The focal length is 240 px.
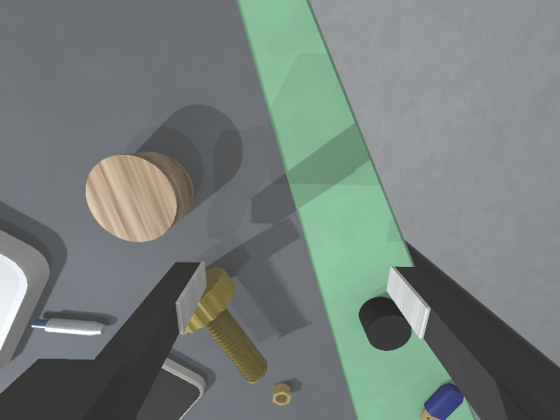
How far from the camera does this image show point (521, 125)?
0.796 m

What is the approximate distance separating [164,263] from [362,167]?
0.136 meters

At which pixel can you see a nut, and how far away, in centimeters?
(281, 397), 18.3 centimeters

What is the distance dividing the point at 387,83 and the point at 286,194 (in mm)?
809

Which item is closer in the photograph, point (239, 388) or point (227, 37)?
point (227, 37)

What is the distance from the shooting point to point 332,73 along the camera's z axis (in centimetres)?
12.3

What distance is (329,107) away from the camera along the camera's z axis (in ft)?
0.418

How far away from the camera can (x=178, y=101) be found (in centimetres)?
12.6

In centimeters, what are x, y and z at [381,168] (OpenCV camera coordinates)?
(35.3, -14.5, 83.9)

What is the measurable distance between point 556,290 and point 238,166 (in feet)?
4.799

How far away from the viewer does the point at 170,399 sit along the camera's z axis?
0.176 metres

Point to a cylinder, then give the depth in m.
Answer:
(139, 194), 0.116 m

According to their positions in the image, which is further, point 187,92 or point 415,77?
point 415,77

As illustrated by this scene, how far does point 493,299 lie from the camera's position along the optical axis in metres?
0.990

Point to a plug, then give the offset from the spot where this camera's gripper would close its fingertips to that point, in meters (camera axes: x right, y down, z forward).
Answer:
[70,326], offset (-0.148, 0.043, 0.035)

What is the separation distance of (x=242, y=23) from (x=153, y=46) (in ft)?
0.150

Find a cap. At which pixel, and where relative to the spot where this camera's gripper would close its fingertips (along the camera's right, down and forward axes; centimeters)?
(384, 324), offset (5.5, 3.5, 2.1)

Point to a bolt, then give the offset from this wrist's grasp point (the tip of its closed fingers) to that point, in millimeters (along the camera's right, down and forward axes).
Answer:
(227, 325), offset (-40, 33, 14)

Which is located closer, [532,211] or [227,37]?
[227,37]

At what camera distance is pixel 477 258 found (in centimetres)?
93.7

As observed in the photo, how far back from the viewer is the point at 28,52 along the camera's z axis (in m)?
0.120

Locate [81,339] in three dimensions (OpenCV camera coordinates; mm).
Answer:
(-142, 93, 171)
